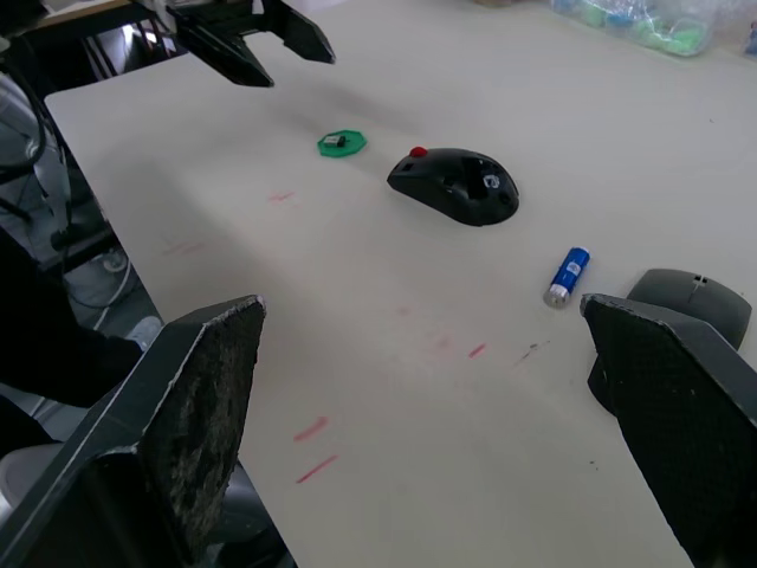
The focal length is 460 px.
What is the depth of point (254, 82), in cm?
35.1
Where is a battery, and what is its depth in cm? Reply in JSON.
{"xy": [565, 278], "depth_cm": 27.4}
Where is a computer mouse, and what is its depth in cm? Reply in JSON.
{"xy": [464, 184], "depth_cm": 33.8}
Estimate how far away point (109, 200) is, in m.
0.43
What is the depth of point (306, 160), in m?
0.44
